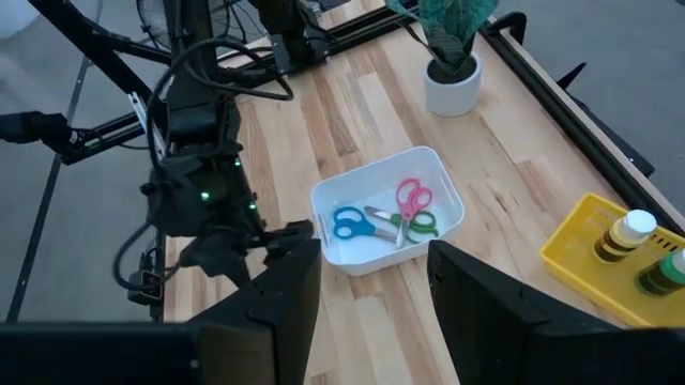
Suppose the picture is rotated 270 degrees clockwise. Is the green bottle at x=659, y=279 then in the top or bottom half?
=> top
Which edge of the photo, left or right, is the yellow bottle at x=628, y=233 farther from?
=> left
